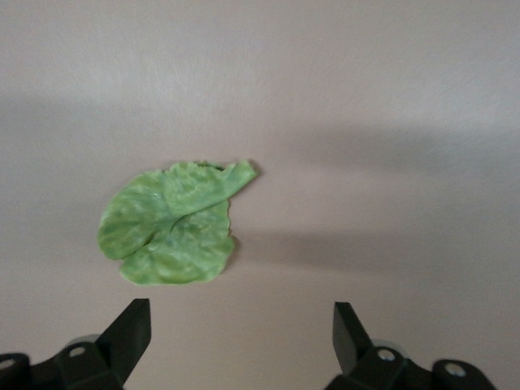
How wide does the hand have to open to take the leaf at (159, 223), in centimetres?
10.2 cm
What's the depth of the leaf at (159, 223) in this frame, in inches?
10.3 in
